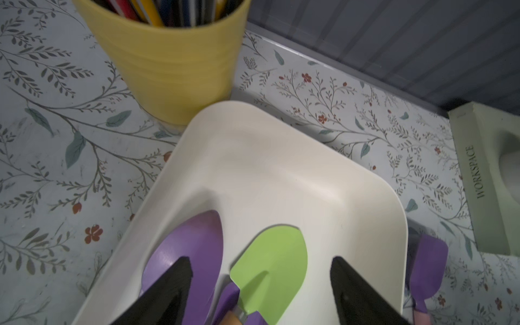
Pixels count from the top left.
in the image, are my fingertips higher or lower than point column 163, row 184 In the image, the fingertips appear lower than point column 163, row 184.
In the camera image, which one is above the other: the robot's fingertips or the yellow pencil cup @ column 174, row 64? In the camera image, the yellow pencil cup @ column 174, row 64 is above the robot's fingertips.
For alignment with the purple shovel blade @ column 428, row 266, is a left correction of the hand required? no
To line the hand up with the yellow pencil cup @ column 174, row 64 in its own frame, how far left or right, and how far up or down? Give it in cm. Aligning the claw with the yellow pencil cup @ column 174, row 64 in the gripper's own frame takes 5.4 cm to the left and 8.7 cm up.
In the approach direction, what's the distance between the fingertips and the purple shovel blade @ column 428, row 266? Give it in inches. The purple shovel blade @ column 428, row 266: 4.4 in.
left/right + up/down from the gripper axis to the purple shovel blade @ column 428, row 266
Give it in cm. Move 25.1 cm to the right and 16.4 cm down.
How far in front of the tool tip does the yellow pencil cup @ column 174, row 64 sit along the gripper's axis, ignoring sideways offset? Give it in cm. 6.8 cm or so.
